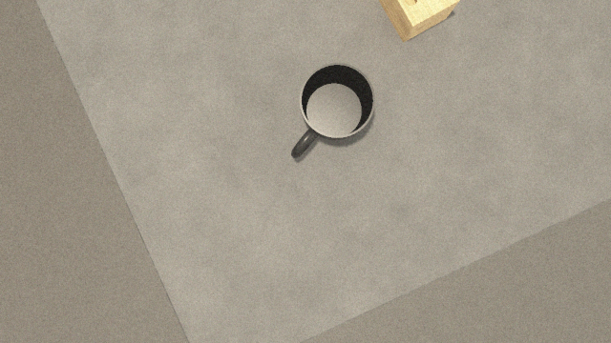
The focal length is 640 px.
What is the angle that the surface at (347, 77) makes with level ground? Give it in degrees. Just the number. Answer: 86
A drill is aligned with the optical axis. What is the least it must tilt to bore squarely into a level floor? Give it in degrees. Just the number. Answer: 3
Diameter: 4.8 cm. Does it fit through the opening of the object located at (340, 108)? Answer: Yep
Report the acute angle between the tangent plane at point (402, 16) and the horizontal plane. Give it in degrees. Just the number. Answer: 89
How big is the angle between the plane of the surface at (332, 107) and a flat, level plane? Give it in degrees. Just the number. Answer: 0
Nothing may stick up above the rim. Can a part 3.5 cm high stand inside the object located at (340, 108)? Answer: Yep
